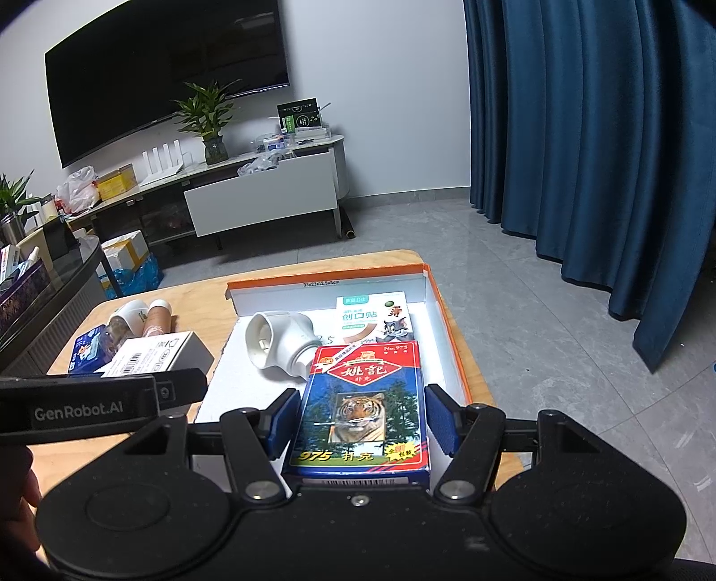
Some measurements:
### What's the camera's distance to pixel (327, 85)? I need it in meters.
1.33 m

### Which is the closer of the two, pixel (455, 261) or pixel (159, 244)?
Pixel (455, 261)

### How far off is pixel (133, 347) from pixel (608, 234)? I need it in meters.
1.20 m

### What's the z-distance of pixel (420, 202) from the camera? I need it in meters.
1.75 m

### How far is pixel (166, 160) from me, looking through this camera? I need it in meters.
1.35 m

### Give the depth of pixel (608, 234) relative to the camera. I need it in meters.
0.85 m

